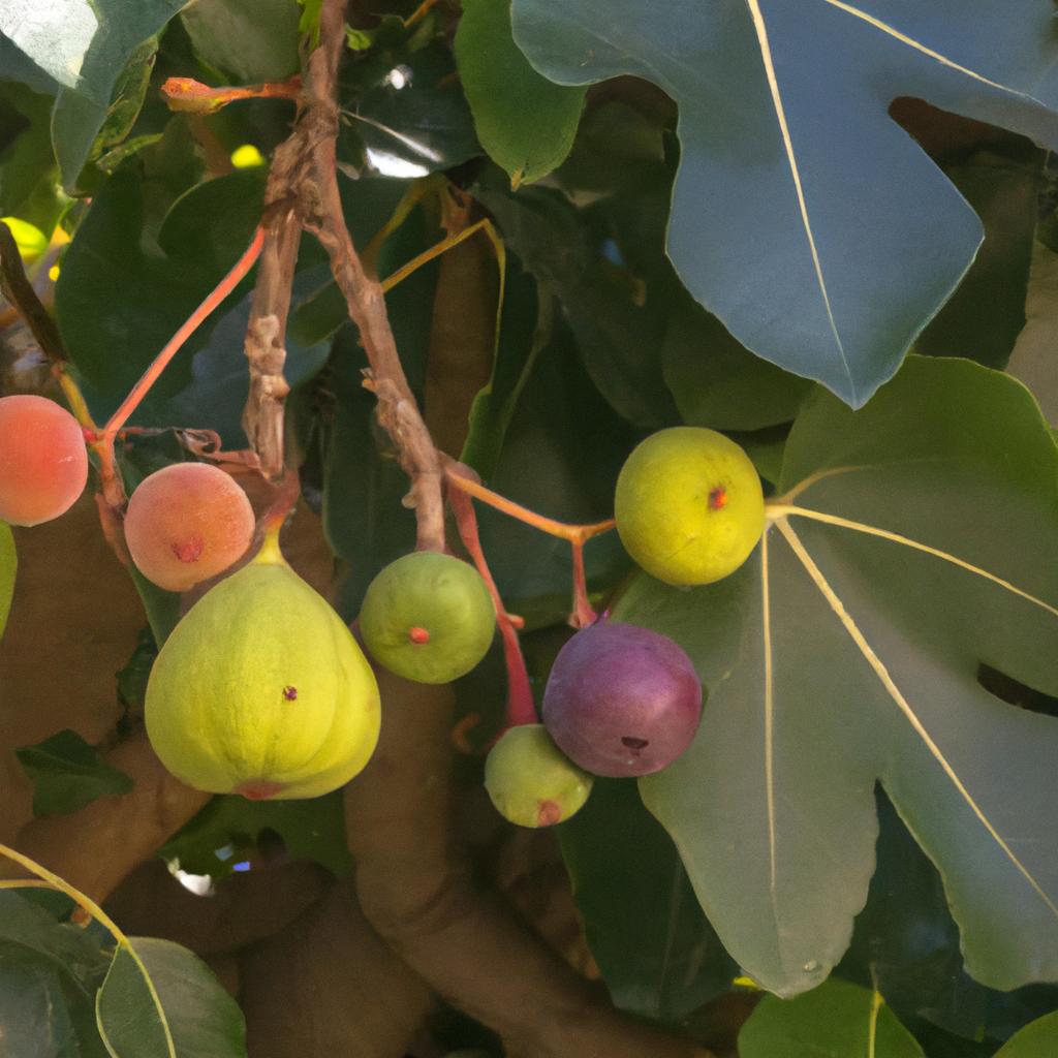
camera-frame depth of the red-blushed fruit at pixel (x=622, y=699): 356 mm
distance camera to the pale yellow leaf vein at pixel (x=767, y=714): 403 mm
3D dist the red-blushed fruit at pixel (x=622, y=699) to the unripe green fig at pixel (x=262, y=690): 69 mm
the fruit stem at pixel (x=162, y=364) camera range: 367 mm
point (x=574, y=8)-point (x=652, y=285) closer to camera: point (x=574, y=8)
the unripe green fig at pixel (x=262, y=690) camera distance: 334 mm
